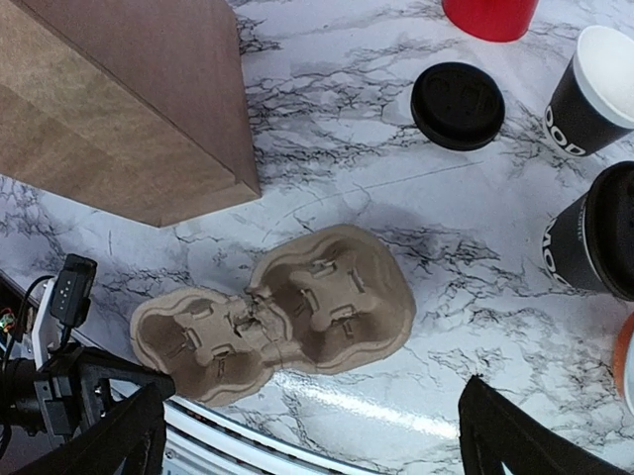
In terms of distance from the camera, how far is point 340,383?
0.273 meters

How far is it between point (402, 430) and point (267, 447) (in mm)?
126

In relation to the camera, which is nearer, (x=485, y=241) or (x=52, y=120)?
(x=52, y=120)

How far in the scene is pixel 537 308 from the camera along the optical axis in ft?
0.803

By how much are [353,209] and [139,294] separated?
238 mm

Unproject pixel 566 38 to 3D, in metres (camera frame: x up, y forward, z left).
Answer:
(0.226, 0.270, -0.296)

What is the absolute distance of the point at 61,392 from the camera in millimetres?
174

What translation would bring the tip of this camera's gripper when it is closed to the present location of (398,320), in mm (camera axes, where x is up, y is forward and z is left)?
(-7, 130, -60)

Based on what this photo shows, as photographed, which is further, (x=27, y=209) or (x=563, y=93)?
(x=27, y=209)

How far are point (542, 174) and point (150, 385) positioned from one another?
12.94 inches

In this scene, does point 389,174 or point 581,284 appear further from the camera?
point 389,174

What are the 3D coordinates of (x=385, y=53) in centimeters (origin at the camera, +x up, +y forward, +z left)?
(18.5, 31.2, -7.9)

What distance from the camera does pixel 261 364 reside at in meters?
0.237

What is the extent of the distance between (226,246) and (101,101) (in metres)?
0.198

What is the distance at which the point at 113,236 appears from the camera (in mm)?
351

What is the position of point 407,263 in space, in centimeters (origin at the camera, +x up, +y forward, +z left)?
(-2.4, 27.7, -8.3)

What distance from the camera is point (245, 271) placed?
1.009ft

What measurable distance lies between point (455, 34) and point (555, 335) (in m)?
0.315

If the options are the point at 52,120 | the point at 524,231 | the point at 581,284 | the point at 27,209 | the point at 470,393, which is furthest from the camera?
the point at 27,209

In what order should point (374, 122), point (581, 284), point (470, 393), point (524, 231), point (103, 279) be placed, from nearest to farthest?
1. point (470, 393)
2. point (581, 284)
3. point (524, 231)
4. point (374, 122)
5. point (103, 279)

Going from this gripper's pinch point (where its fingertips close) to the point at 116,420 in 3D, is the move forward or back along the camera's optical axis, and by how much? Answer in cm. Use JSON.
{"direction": "back", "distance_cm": 2.5}

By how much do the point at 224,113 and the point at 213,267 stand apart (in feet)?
0.469

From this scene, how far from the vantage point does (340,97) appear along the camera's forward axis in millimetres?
315

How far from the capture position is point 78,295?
209 millimetres

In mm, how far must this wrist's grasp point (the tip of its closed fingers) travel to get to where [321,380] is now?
198

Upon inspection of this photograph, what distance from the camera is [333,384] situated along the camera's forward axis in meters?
0.274

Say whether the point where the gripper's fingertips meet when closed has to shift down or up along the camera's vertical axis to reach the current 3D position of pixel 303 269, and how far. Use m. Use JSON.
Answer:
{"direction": "up", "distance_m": 0.028}
